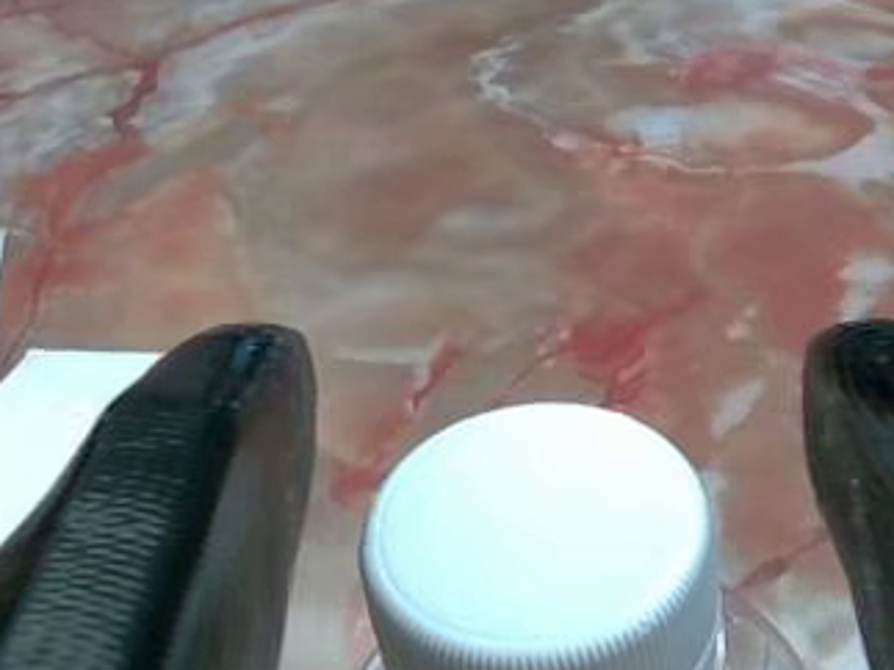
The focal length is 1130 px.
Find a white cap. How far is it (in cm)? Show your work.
Position in the image: (538, 544)
Edge pixels: (369, 604), (717, 581)
Span in the image = √((717 − 369)² + (604 − 581)²) = 349 px
Actual span ≈ 2.6 cm
Depth = focal length × actual span ÷ span in the image = 1130 × 2.6 ÷ 349 = 8.4 cm
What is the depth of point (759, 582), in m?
0.248
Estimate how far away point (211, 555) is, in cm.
7.0
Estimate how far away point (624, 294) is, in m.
0.345
